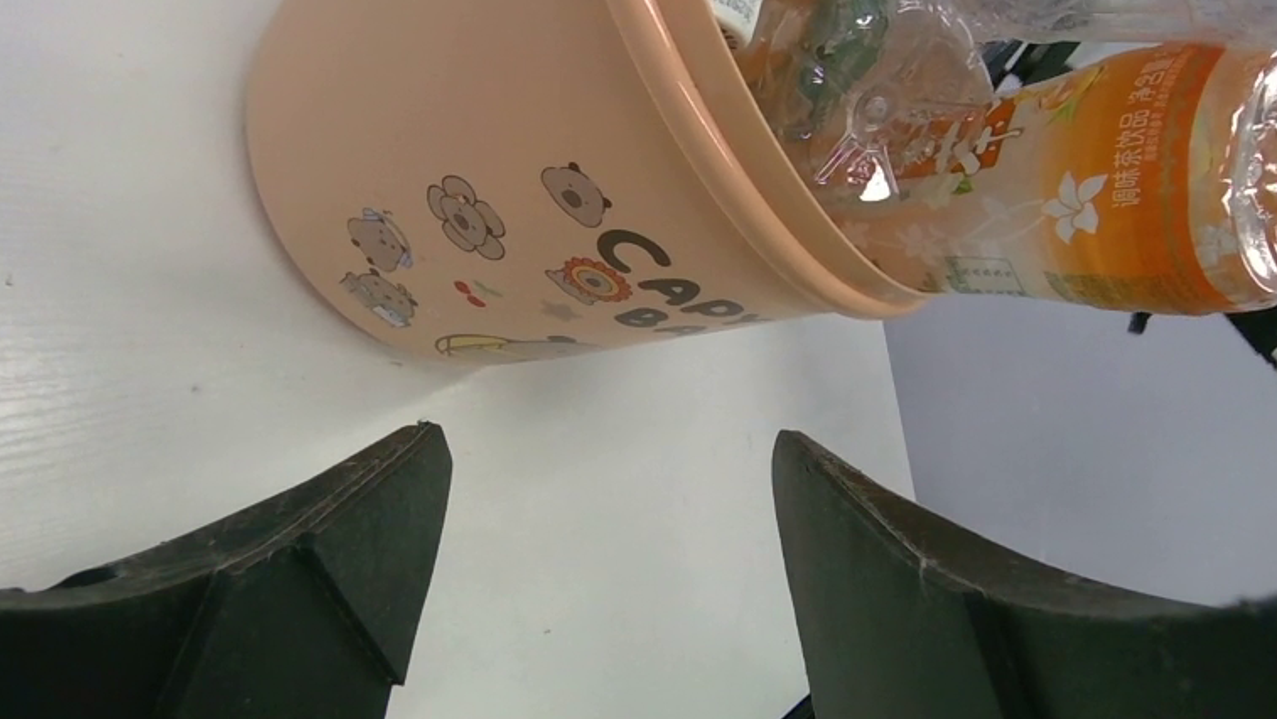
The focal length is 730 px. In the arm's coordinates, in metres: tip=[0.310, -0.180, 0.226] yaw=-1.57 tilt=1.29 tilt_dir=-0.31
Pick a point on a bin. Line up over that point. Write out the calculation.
Bin: pixel (538, 203)
Spot straight below the gripper: (226, 496)
Error right in the image ≈ 0.017 m
Error up in the image ≈ 0.076 m
Image right, in the arm's axes = (cos(yaw), sin(yaw)) = (cos(-1.57), sin(-1.57)) = (0.001, -1.000)
Image up, in the arm's axes = (-sin(yaw), cos(yaw)) = (1.000, 0.001)
Move = error right × image right + error up × image up = 0.017 × (0.001, -1.000) + 0.076 × (1.000, 0.001) = (0.076, -0.017) m
Target = tip + move = (0.310, -0.180) + (0.076, -0.017) = (0.386, -0.197) m
Length of the move = √(0.076² + (-0.017)²) = 0.078 m
Lined up to begin with (within 0.02 m)? 0.078 ≥ 0.02, so no
